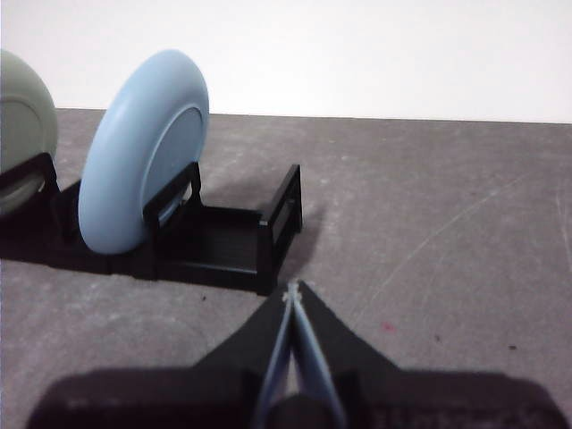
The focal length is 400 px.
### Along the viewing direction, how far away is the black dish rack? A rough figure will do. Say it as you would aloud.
Sixteen inches

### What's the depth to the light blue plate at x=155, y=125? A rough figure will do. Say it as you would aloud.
Twelve inches

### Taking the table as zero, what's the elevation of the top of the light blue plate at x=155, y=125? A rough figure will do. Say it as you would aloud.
Seven inches

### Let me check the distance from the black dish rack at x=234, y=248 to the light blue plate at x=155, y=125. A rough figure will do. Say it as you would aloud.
Six inches

